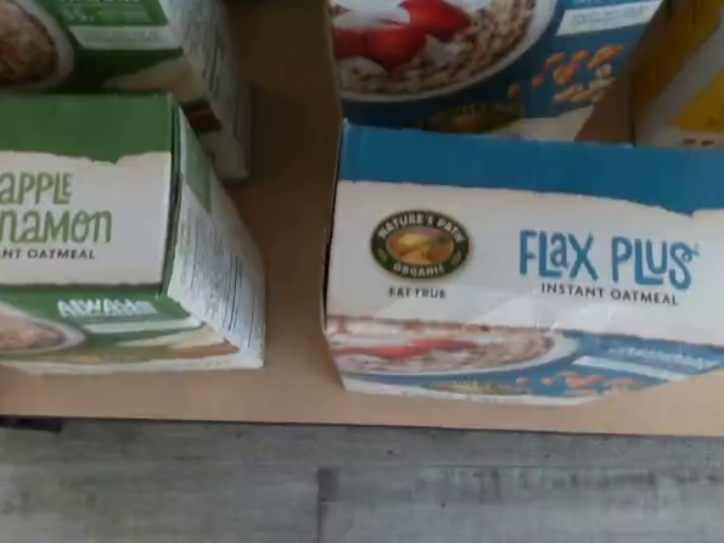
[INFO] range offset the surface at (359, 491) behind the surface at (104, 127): 24.3 centimeters.
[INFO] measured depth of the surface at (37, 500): 47.9 centimeters.
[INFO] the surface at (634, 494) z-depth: 46.8 centimeters.
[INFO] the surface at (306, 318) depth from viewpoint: 41.7 centimeters.
